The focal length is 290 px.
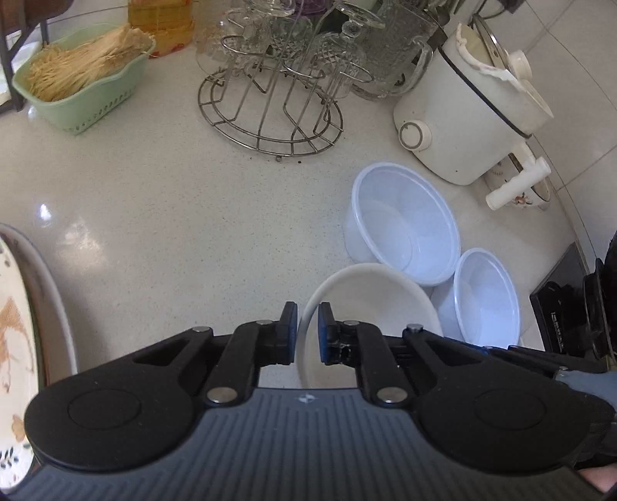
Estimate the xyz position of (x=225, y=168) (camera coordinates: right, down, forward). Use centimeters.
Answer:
(-7.3, -6.5, 24.2)

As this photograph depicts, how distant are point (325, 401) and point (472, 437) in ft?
0.112

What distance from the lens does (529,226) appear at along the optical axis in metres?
0.433

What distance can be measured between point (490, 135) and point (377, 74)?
0.570 feet

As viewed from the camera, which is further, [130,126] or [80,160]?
[130,126]

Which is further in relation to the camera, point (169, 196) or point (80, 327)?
point (169, 196)

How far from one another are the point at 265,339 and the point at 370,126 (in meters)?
0.324

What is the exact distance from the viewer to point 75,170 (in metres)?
0.186

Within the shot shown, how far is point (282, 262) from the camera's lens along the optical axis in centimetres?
22.5

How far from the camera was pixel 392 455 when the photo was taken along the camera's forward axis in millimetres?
41

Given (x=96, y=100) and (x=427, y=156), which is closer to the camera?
(x=96, y=100)

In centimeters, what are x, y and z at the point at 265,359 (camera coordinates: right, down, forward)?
(-1.6, 4.4, 10.1)

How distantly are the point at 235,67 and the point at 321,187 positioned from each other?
0.597 ft

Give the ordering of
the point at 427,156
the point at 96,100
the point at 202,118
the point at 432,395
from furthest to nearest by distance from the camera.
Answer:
1. the point at 427,156
2. the point at 202,118
3. the point at 96,100
4. the point at 432,395

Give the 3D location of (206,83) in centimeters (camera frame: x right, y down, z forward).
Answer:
(-11.6, -18.1, 27.9)

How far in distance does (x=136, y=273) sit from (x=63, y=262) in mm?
64

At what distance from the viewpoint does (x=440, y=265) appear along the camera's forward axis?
9.49 inches

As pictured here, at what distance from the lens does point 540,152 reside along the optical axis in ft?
2.125

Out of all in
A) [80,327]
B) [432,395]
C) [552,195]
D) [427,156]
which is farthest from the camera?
[552,195]

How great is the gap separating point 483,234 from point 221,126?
1.168 feet

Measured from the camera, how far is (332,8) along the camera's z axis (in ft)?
0.713

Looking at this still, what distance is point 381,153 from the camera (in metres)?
0.331

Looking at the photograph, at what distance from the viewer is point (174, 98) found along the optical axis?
257 millimetres
